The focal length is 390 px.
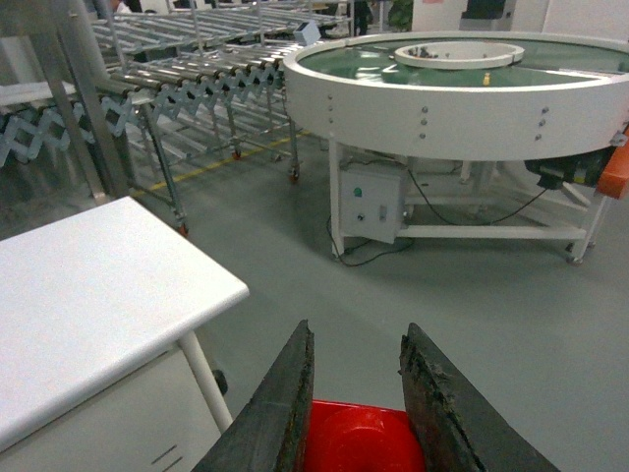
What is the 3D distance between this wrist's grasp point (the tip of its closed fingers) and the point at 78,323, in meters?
0.598

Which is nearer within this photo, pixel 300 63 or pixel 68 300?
pixel 68 300

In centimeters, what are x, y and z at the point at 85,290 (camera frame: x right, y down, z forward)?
(-37.7, 7.1, 63.4)

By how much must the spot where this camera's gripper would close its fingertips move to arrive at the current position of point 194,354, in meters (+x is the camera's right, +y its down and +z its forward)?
(-0.247, 0.182, 0.645)

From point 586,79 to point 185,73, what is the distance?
1.827m

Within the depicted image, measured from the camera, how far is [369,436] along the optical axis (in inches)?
3.12

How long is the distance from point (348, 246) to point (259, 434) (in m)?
1.994

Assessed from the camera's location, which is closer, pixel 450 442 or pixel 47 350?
pixel 450 442

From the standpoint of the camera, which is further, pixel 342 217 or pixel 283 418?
pixel 342 217

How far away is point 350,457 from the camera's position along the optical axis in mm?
77

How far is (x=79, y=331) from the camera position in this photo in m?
0.554

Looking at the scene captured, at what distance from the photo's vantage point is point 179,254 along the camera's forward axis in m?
0.702

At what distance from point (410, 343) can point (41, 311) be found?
2.234ft

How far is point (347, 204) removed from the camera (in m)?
1.752

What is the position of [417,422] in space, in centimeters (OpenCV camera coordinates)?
(2.1, 3.7, 8.3)

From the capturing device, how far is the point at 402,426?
0.082 meters

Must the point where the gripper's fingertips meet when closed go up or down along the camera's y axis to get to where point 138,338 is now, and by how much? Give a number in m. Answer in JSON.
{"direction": "down", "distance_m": 0.103}

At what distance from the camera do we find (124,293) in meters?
0.618

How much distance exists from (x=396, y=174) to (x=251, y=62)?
1.236 meters

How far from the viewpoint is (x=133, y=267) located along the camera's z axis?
2.221 feet

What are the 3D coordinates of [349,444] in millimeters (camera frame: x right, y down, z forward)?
(6, 40, 78)

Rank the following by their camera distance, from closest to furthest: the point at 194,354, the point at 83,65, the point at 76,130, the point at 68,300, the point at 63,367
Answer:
the point at 63,367 < the point at 68,300 < the point at 194,354 < the point at 83,65 < the point at 76,130

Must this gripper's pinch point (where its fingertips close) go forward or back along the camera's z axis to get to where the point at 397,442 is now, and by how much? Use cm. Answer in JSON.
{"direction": "back", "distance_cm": 2.2}

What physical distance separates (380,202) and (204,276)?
1.154 metres

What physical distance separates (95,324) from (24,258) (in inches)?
11.70

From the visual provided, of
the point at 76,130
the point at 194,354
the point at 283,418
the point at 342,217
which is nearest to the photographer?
the point at 283,418

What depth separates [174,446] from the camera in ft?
2.479
